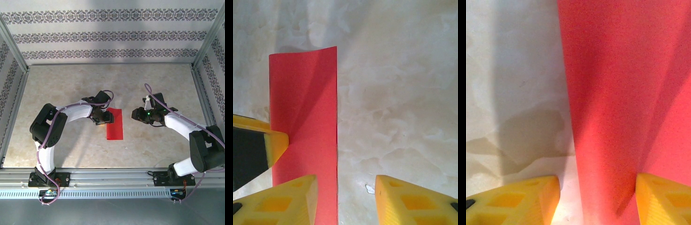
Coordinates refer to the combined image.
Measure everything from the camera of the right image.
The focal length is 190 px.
Estimate the left/right move needed to align the gripper with the red paper near column 634, row 70. I need it in cm.

right: 1.8 centimeters

With 3 centimeters more along my pointing direction, would I still be short of the red paper near column 634, row 70? Yes or no?

no

